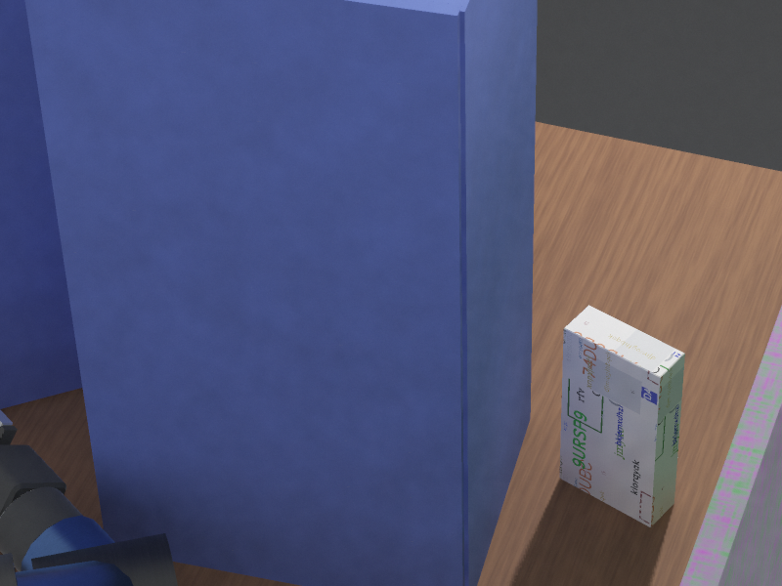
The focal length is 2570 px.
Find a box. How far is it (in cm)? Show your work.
Position in the image: (621, 415)
Opposite edges: (561, 412), (679, 420)
Size in the image = √((679 − 561)² + (420 − 412)²) = 118 px
Real size ≈ 10.4 cm
Distance from the camera = focal length × real size / size in the image = 2570 × 10.4 / 118 = 226.5 cm
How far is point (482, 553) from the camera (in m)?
2.128
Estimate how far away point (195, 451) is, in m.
2.056
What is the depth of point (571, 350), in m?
2.105
